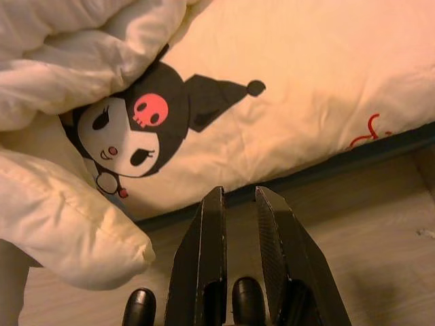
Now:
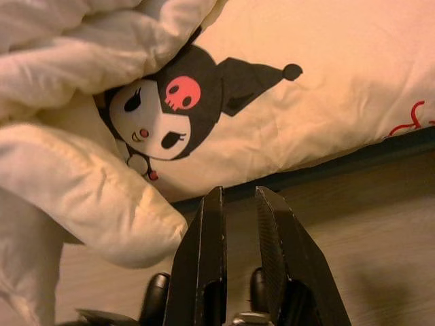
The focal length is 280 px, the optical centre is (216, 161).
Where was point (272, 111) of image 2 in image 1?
[238, 126]
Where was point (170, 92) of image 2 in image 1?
[138, 109]
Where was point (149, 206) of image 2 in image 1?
[110, 227]
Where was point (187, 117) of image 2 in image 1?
[155, 134]
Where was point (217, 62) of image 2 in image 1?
[184, 79]
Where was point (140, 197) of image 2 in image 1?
[101, 219]
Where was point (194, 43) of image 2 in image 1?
[162, 60]
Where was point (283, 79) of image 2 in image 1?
[248, 95]
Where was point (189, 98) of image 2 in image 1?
[157, 115]
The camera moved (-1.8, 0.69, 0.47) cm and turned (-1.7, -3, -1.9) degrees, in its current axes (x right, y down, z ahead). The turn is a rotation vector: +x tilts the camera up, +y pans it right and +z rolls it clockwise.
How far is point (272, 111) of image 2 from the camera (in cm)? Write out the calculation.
Same point in image 1: (238, 126)
Lens distortion: small
Corrected for the turn = (238, 126) rotated by (1.7, 3, 1.9) degrees = (254, 118)
Disparity in x = 254 - 272 = -18 px
Pixels from centre = 254 - 216 = 38 px
Depth = (focal length * move right - pixels from centre * move ahead) / disparity = (280 * (-1.8) - 38 * 0.47) / (-18) = (-504 - 17.86) / (-18) = -521.86 / (-18) = 29.0 cm
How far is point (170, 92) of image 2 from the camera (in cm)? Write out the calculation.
Same point in image 1: (138, 109)
Lens distortion: small
Corrected for the turn = (138, 109) rotated by (1.7, 3, 1.9) degrees = (155, 99)
Disparity in x = 155 - 170 = -15 px
Pixels from centre = 155 - 216 = -61 px
Depth = (focal length * move right - pixels from centre * move ahead) / disparity = (280 * (-1.8) - (-61) * 0.47) / (-15) = (-504 - (-28.67)) / (-15) = -475.33 / (-15) = 31.7 cm
